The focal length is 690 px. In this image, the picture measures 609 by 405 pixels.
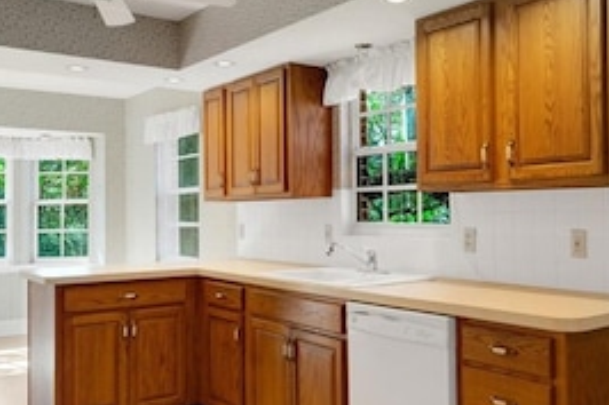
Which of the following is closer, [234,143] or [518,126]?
[518,126]

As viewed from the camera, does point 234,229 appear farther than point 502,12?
Yes

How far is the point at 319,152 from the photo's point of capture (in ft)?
13.5

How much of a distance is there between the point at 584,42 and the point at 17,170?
603 cm

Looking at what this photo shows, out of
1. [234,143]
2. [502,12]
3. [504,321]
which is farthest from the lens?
[234,143]

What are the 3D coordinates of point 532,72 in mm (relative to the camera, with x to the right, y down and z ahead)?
(873, -496, 2530)

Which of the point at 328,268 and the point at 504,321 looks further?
the point at 328,268

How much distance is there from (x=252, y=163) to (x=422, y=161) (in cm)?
150

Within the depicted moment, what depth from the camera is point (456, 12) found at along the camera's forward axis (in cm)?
287

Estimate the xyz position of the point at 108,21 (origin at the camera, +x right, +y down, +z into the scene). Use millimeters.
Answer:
(-877, -827, 3243)

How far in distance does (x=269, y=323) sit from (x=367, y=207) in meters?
0.97

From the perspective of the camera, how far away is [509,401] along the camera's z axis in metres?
2.22

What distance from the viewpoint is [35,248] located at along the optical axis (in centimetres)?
713

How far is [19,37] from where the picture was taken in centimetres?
404

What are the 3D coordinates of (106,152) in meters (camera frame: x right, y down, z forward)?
(-1.93, -0.50, 7.07)

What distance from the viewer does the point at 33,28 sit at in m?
4.08

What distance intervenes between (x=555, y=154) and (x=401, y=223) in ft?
4.59

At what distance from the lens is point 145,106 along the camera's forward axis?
6721mm

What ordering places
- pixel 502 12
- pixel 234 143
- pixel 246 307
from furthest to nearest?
1. pixel 234 143
2. pixel 246 307
3. pixel 502 12

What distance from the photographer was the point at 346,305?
292 centimetres

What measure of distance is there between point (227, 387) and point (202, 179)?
1.63 meters

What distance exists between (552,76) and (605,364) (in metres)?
1.04

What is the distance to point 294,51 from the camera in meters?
3.80
